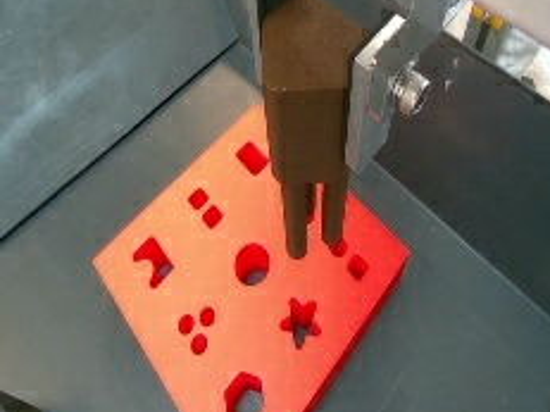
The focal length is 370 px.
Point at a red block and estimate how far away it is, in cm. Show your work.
Position in the image: (203, 279)
Edge pixels: (151, 203), (330, 381)
Apparent span = sqrt((330 - 151)**2 + (381 - 203)**2) = 252 px
Actual span ~ 23.2 cm
Depth = focal length * actual span / apparent span = 370 * 23.2 / 252 = 34.1 cm
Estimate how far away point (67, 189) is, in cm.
47.5
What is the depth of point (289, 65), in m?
0.124
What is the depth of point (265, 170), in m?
0.420
